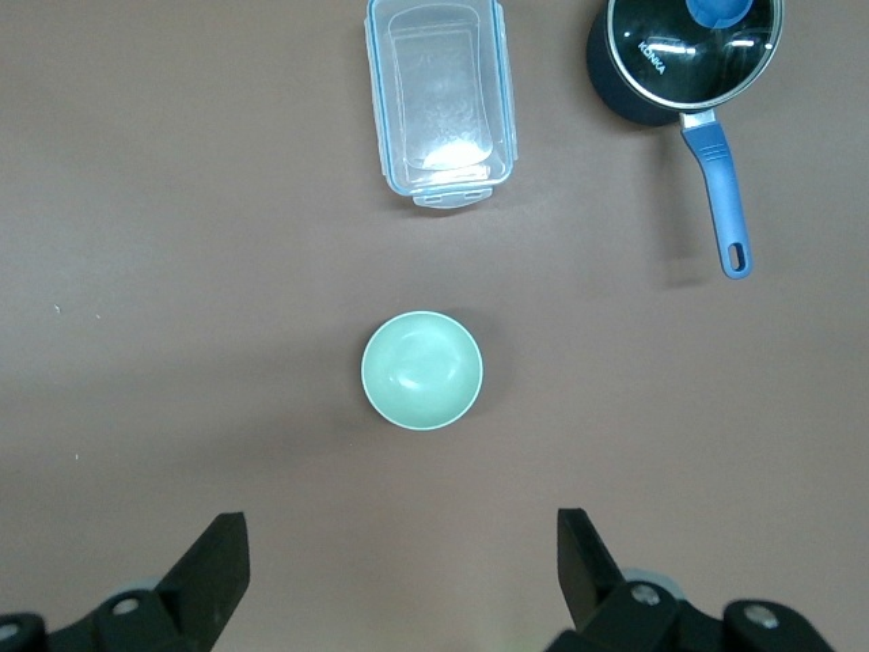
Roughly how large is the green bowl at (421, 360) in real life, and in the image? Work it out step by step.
Physical size ≈ 14.0 cm
Edge pixels: (361, 370), (482, 370)
Size in the image = 482 - 361 = 121 px
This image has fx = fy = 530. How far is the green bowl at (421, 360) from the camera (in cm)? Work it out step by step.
Depth = focal length · physical size / size in the image = 530 · 14.0 / 121 = 61.3 cm
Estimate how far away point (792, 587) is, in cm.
66.8
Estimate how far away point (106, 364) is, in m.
0.630
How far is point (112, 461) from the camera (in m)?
0.644
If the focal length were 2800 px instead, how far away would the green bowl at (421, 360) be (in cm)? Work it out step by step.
Depth = focal length · physical size / size in the image = 2800 · 14.0 / 121 = 324.0 cm
